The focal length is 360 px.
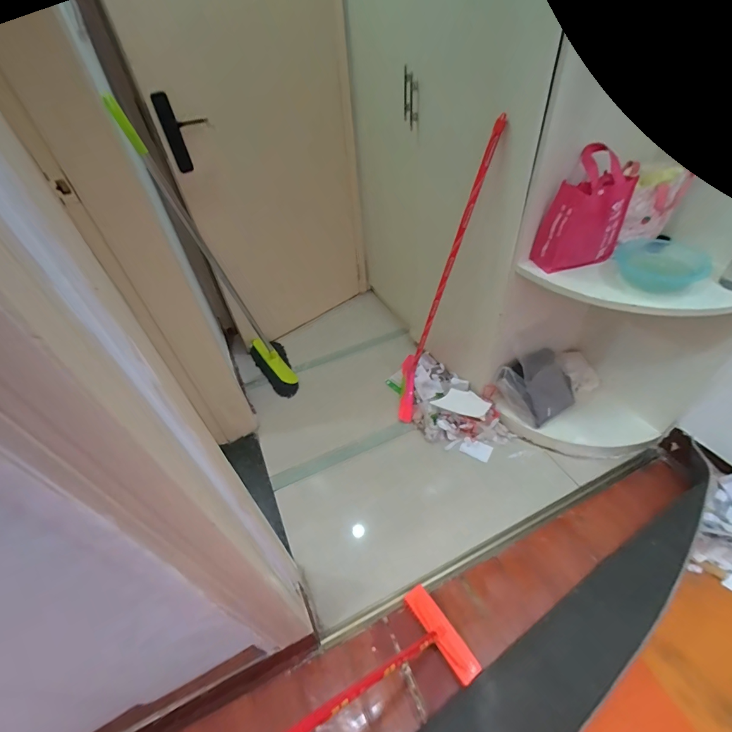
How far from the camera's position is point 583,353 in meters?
1.49

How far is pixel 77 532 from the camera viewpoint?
1.226 ft

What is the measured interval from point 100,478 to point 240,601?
0.43 m

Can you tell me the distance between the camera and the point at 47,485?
1.046 feet

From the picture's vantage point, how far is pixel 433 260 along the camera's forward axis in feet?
6.83

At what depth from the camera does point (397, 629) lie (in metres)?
1.06

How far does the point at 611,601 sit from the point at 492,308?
89.7cm

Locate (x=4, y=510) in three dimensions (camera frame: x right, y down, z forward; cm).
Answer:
(-31.5, 12.6, 31.8)

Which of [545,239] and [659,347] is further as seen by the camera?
[659,347]

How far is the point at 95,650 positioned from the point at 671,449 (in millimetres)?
1765

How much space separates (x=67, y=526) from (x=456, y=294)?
46.52 inches

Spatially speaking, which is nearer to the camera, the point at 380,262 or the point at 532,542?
the point at 532,542

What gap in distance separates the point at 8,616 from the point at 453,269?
1220mm

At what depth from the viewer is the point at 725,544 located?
113.7 cm

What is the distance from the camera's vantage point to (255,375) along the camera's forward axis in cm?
194.1

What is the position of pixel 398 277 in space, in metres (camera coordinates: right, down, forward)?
(0.201, -0.543, 2.248)

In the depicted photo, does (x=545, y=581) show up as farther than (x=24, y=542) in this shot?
Yes

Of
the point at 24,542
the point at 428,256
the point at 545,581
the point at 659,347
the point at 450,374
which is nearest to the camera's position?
the point at 24,542

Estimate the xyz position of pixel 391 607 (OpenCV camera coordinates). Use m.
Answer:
(0.077, 0.731, 1.103)

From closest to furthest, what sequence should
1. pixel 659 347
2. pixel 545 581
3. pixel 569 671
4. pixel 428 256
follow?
pixel 569 671
pixel 545 581
pixel 659 347
pixel 428 256

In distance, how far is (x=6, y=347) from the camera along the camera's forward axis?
0.772ft

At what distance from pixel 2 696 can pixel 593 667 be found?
1180 mm

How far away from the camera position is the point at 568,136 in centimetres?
89.3
